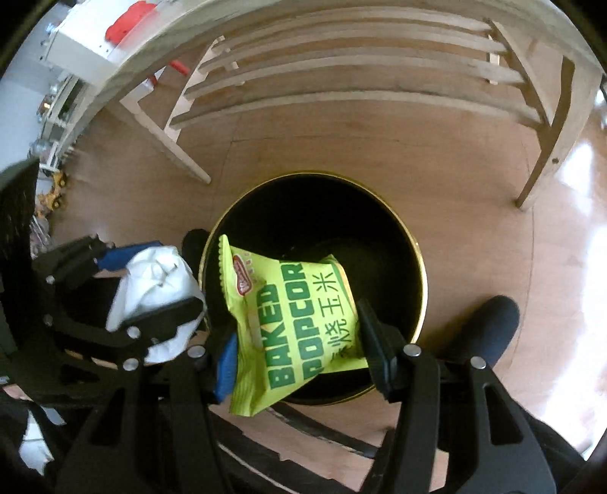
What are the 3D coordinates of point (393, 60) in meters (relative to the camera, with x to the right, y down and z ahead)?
(0.136, -0.288, 0.250)

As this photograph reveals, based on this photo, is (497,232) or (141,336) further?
(497,232)

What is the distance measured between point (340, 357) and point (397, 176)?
1.415 feet

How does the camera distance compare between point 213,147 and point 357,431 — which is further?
point 213,147

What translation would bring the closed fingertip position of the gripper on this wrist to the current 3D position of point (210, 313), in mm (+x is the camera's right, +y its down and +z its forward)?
(-114, 41, 128)

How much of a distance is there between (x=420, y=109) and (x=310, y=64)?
0.30 metres

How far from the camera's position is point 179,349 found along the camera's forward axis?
0.13m

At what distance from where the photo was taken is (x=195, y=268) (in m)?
0.50

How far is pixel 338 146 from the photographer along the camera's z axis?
0.49 metres

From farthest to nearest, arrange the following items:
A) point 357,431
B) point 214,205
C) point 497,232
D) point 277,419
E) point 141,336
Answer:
point 214,205
point 277,419
point 357,431
point 497,232
point 141,336

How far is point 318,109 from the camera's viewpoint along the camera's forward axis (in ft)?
1.71

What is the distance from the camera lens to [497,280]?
346mm

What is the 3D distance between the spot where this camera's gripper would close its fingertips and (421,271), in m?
0.11

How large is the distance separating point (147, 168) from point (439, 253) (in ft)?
3.36

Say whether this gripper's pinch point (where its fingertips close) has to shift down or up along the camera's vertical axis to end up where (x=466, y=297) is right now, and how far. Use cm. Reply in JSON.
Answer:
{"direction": "down", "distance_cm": 5.8}

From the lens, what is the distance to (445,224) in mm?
398

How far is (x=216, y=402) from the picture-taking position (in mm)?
62

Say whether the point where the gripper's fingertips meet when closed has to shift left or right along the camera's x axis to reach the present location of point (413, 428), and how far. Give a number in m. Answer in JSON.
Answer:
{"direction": "right", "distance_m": 0.027}

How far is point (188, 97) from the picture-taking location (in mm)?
391

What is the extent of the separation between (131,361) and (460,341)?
0.43 meters

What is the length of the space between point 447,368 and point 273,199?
23.5cm

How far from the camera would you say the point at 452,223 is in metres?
0.39

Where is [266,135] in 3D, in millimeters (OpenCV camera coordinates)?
(-101, -301, 559)

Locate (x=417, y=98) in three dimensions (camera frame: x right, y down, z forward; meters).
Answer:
(0.147, -0.196, 0.230)

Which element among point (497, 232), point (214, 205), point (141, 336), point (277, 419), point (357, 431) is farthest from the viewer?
point (214, 205)

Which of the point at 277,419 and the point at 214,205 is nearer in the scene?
the point at 277,419

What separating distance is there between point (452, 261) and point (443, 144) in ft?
0.84
